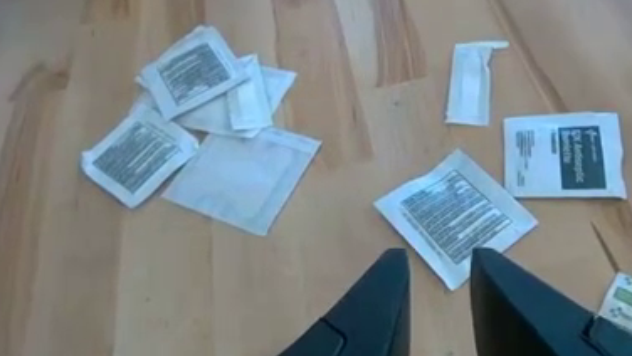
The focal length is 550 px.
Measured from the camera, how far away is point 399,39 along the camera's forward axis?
327mm

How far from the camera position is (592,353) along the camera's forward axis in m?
0.060

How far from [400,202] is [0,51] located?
310mm

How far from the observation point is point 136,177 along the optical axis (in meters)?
0.309

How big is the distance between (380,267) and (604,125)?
21.2 cm

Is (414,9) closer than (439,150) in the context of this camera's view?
No

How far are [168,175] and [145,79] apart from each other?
3.14 inches

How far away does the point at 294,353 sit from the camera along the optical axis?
0.066 metres

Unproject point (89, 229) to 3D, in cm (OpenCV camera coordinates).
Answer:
(-11.3, 2.6, 29.8)

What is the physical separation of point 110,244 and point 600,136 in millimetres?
249

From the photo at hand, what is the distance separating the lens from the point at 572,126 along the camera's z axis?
0.849ft

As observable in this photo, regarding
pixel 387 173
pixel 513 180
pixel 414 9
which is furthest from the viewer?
pixel 414 9

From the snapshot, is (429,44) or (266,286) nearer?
(266,286)

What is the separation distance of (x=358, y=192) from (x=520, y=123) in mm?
90

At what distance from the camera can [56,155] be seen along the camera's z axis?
0.336 meters

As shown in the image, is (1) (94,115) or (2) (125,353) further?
(1) (94,115)

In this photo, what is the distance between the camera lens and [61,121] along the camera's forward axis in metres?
0.352

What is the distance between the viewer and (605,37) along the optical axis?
0.289 metres

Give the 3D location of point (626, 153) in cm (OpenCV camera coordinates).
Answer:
(14.9, -1.2, 24.5)

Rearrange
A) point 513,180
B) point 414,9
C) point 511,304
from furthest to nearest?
point 414,9 > point 513,180 > point 511,304

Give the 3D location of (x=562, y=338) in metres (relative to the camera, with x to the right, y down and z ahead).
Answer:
(0.031, 0.020, 0.065)

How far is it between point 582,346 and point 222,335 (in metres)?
0.203

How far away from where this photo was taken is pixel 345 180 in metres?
0.277
